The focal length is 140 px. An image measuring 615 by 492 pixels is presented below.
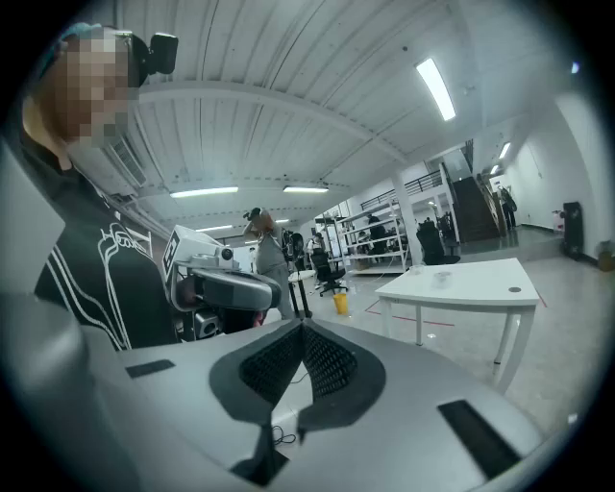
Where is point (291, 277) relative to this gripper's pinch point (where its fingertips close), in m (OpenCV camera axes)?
(-0.221, 0.425, 2.069)

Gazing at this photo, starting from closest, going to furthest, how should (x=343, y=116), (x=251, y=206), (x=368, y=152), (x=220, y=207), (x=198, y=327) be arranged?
1. (x=198, y=327)
2. (x=343, y=116)
3. (x=368, y=152)
4. (x=220, y=207)
5. (x=251, y=206)

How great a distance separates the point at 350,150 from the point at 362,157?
1.526 ft

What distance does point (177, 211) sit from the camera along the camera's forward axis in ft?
9.454

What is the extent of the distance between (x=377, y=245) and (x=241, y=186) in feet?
11.797

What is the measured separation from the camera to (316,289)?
361.9 cm

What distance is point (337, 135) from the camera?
6.489 ft

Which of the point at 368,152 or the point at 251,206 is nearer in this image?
the point at 368,152

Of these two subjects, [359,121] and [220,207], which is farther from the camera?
[220,207]

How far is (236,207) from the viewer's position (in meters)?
3.780

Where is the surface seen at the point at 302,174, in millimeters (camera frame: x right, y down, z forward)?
(-96, -1589, 3012)

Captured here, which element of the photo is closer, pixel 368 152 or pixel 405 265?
pixel 368 152

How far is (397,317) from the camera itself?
1614 mm

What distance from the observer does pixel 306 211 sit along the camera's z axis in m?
4.953

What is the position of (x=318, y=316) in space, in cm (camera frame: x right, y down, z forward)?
(19.3, 113.7, 218.8)

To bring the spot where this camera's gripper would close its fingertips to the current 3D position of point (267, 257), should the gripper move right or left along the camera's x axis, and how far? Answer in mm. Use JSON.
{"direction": "left", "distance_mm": 403}

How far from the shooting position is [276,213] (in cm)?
469.4

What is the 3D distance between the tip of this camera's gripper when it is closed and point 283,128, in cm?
227.5

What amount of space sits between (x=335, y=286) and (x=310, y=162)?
8.882ft

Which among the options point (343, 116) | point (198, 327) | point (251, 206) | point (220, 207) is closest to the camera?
point (198, 327)

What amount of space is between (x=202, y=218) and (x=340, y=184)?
4.197 metres

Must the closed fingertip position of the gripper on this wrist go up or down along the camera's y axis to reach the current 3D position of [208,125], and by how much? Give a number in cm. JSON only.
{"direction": "up", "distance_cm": 148.0}

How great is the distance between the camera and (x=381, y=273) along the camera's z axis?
3.678m

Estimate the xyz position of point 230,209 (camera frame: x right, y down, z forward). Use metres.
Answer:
(-2.177, -1.057, 3.782)

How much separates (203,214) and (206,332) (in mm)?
4595

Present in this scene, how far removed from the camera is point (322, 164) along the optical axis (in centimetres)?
277.4

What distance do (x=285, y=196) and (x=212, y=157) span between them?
7.649 feet
